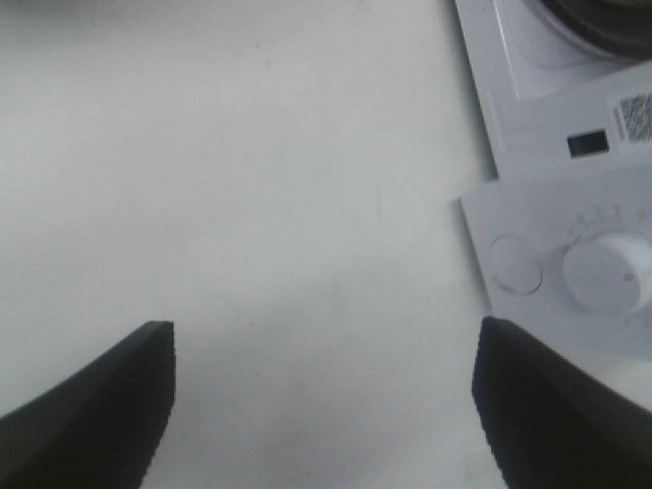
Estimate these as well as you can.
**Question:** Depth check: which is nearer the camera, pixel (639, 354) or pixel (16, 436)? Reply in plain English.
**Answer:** That's pixel (16, 436).

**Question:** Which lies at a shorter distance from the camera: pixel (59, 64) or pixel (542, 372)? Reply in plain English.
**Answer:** Closer: pixel (542, 372)

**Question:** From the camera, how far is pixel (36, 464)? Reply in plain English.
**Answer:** The depth is 0.064 meters.

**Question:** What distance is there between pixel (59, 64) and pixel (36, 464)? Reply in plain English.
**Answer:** That's roughly 0.206 meters.

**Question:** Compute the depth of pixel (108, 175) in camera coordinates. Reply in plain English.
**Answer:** Its depth is about 0.225 meters.

